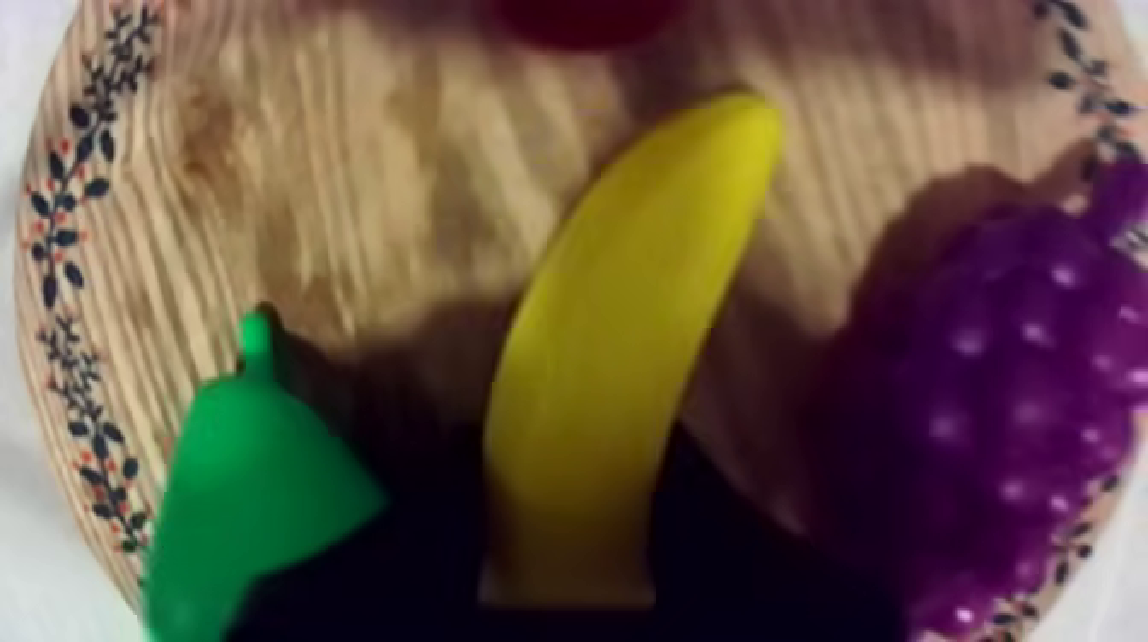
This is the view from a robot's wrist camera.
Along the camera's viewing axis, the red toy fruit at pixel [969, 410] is 3.9 in out.
